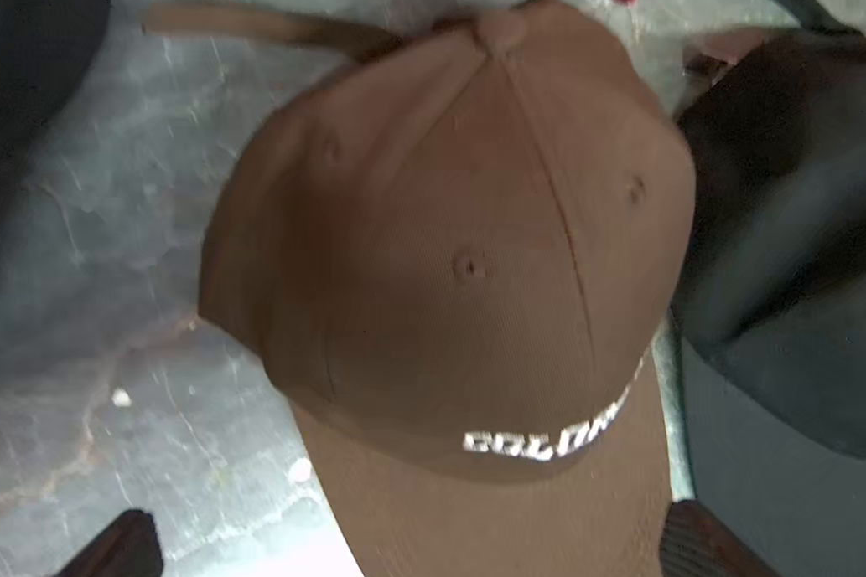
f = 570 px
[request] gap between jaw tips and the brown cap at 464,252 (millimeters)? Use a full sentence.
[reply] Measured from the fingertips, the brown cap at 464,252 is 74 mm away.
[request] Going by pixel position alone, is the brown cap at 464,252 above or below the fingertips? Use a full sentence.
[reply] In the photo, the brown cap at 464,252 is above the fingertips.
